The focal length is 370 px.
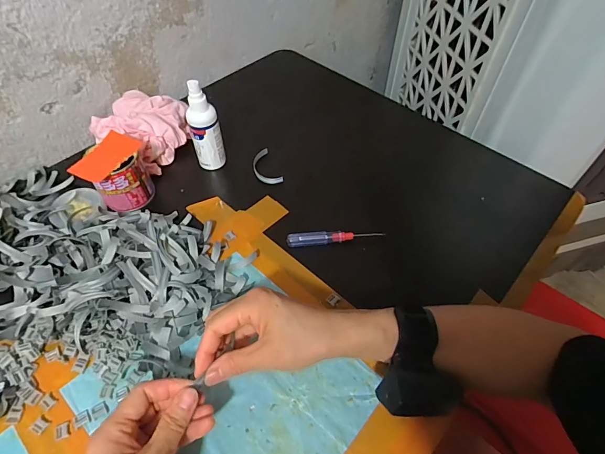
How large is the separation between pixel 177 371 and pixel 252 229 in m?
0.185

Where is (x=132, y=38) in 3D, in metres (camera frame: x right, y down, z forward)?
(-0.246, -0.274, 0.536)

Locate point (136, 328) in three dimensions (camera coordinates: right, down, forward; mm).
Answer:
(-173, 106, 385)

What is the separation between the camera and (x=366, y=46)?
986mm

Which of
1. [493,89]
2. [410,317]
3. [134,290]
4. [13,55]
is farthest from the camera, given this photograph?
[493,89]

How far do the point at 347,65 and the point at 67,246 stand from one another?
0.782m

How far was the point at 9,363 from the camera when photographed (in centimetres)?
36.1

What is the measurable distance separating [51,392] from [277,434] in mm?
220

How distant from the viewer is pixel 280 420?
1.124 feet

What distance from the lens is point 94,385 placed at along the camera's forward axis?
35.8 centimetres

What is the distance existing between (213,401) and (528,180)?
51.8 centimetres

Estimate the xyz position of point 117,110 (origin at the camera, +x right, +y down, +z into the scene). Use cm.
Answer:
(-27.7, -17.4, 55.4)

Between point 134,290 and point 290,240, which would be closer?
point 134,290

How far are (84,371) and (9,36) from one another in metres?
0.394

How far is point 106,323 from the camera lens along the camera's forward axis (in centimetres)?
38.3

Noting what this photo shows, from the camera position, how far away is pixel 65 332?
384mm

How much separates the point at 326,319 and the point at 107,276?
249 millimetres

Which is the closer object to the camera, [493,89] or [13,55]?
[13,55]

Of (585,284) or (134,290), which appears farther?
(585,284)

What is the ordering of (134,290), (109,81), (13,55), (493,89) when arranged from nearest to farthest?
(134,290)
(13,55)
(109,81)
(493,89)

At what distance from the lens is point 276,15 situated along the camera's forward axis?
0.703m

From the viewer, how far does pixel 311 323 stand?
0.309 meters

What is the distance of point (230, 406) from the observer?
0.350 meters
